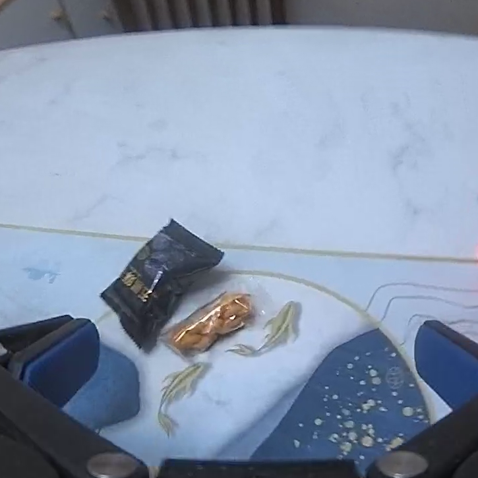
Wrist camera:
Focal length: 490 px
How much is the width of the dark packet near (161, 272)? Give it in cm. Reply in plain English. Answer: From the image, the width of the dark packet near (161, 272) is estimated at 4.0 cm.
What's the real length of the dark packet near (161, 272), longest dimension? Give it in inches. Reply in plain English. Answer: The object referred to as the dark packet near (161, 272) is roughly 2.9 in long.
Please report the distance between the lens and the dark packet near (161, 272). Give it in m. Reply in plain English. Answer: The camera sees the dark packet near (161, 272) at a depth of 0.292 m.
